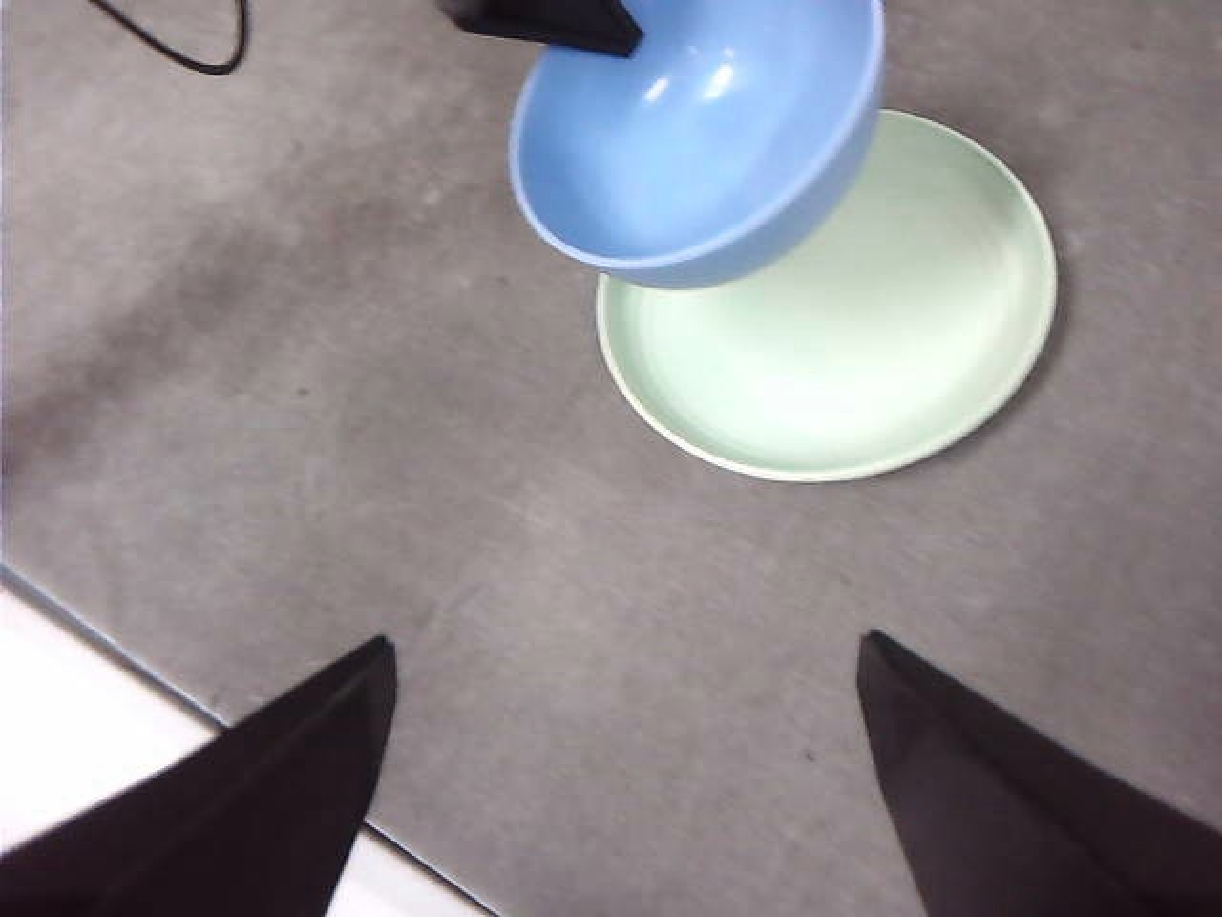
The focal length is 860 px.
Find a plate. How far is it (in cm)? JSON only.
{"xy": [837, 363], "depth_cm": 39.2}
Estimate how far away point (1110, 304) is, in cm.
37.9
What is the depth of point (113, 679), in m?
0.41
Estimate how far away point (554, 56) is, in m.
0.35
